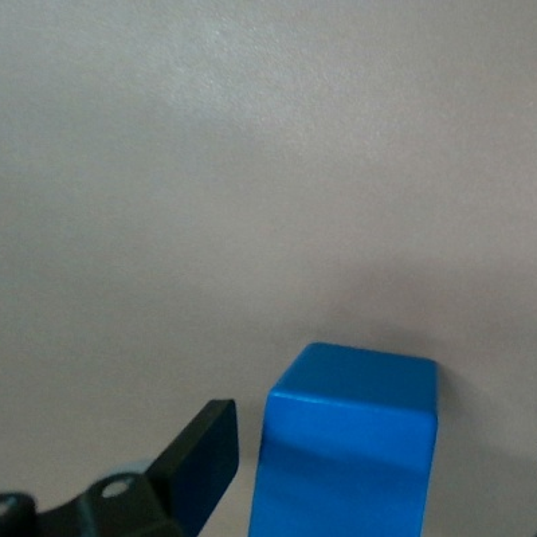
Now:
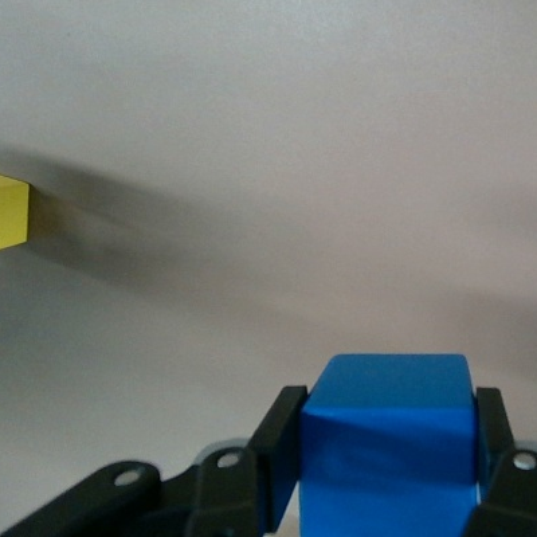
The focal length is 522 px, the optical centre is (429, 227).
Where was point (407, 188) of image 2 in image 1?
[220, 303]
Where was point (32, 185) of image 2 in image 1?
out of view
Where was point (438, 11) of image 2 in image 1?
out of view
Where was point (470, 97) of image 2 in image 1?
[348, 140]
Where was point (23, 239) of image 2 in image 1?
out of view
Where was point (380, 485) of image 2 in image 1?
moved
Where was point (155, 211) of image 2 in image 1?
out of view
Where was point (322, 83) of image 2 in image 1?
[69, 93]
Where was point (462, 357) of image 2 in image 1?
moved
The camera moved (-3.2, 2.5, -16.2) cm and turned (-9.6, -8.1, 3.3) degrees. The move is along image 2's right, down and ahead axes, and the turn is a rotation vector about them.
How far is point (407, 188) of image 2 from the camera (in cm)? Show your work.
Same point in image 1: (220, 303)
Lens distortion: small
With the camera's turn undone = (220, 303) rotated by (9.6, 8.1, -3.3) degrees = (305, 223)
Disparity in x = 305 − 407 = -102 px
Pixels from centre = 305 − 429 = -124 px
Depth = (focal length × move right − pixels from centre × move ahead) / disparity = (522 × (-3.2) − (-124) × (-16.2)) / (-102) = (-1670.4 − 2008.8) / (-102) = -3679.2 / (-102) = 36.1 cm
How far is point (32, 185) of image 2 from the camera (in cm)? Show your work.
Same point in image 1: out of view, so can't triangulate
Estimated depth ≈ 39.7 cm
